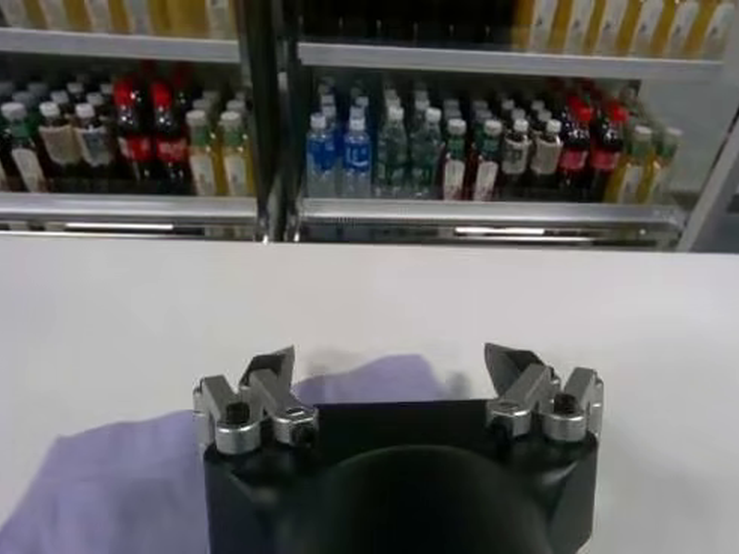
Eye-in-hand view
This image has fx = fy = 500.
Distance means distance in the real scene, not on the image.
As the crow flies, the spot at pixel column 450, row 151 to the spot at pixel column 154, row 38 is 621 millimeters.
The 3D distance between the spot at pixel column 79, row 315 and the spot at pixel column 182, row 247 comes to 69 millimeters.
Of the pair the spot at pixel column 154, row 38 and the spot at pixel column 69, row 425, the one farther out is the spot at pixel column 154, row 38.
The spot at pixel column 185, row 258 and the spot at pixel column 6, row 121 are 1071 millimeters apart.
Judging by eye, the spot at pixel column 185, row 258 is 296 millimeters from the camera.
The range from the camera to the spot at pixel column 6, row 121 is 1089 millimeters.
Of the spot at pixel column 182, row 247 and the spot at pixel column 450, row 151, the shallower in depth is the spot at pixel column 182, row 247.
